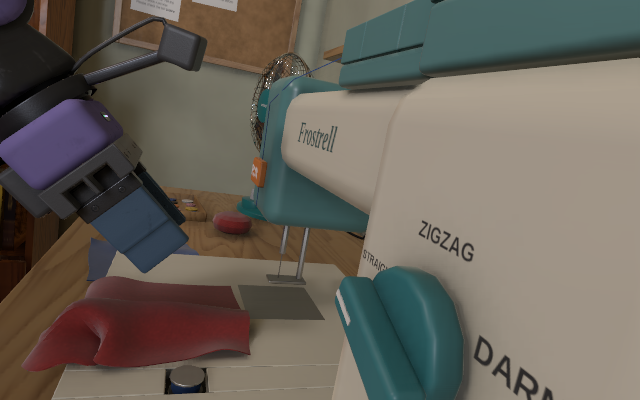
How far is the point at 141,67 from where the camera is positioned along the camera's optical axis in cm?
27.1

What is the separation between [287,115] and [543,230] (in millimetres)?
265

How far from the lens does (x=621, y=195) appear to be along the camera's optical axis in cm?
6.1

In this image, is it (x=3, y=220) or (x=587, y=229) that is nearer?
(x=587, y=229)

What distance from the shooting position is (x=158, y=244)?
28.3 centimetres

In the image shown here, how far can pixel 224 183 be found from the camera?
1569 millimetres

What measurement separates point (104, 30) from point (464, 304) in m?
1.560

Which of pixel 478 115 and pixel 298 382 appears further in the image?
pixel 298 382

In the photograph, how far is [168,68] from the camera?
142.4cm

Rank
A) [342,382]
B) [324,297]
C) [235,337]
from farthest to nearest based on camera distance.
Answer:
[324,297] → [235,337] → [342,382]

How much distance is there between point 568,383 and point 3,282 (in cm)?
142.6

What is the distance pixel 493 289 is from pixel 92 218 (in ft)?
0.835

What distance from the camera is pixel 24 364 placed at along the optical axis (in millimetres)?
248

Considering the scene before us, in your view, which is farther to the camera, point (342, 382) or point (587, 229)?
point (342, 382)

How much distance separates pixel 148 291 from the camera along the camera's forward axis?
0.362 meters

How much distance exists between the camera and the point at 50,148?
0.780 ft

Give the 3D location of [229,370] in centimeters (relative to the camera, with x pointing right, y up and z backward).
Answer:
(-6.0, -11.3, -27.4)

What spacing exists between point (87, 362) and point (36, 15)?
4.602 ft

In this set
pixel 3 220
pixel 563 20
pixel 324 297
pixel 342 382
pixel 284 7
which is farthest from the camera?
pixel 284 7

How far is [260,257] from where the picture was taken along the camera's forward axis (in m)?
0.719

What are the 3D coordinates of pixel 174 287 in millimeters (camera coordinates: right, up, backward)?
(-134, -80, -379)

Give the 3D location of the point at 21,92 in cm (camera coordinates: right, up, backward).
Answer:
(-17.4, 6.3, -24.0)

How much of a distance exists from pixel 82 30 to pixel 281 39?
0.649 meters
